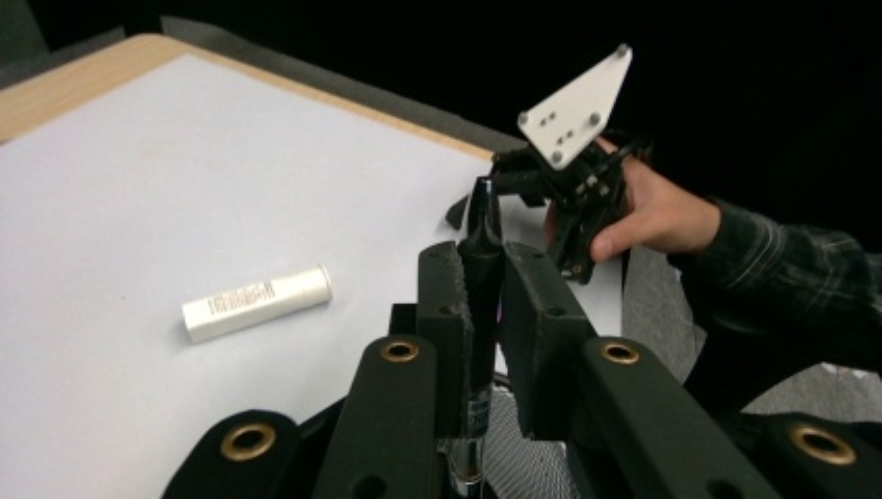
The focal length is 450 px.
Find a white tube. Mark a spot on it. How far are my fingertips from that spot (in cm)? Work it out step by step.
Where the fingertips would meet: at (479, 279), depth ≈ 11.4 cm
White tube: at (252, 304), depth ≈ 28.0 cm
Forward = object depth − fingertip depth = 28.0 − 11.4 = 16.6 cm
Right of the fingertips ≈ -12.7 cm
Down from the fingertips ≈ 2.7 cm
Total distance = √(forward² + right² + down²) = √(16.6² + (-12.7)² + 2.7²) = 21.1 cm
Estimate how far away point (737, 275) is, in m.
0.354
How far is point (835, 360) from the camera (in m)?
0.383
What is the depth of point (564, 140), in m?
0.285
